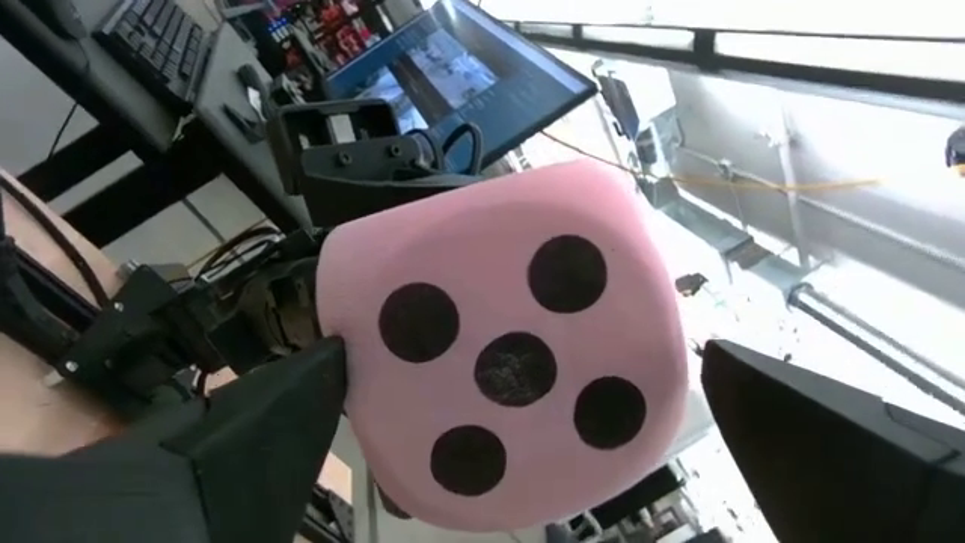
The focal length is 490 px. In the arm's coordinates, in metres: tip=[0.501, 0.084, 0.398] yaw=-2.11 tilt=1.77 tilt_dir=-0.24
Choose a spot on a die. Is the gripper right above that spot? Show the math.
Die: pixel (498, 299)
Spot straight below the gripper: (530, 356)
Offset right in the image ≈ -0.015 m
Offset up in the image ≈ -0.003 m
Image right, in the arm's axes = (cos(yaw), sin(yaw)) = (cos(-2.11), sin(-2.11)) = (-0.513, -0.858)
Image up, in the arm's axes = (-sin(yaw), cos(yaw)) = (0.858, -0.513)
Move = offset right * image right + offset up * image up = -0.015 * (-0.513, -0.858) + (-0.003) * (0.858, -0.513) = (0.005, 0.014) m
Goal = tip + move = (0.501, 0.084) + (0.005, 0.014) = (0.506, 0.098) m
Distance to move = sqrt(0.005^2 + 0.014^2) = 0.015 m
Lined up (within 0.02 m)? 0.015 < 0.02, so yes
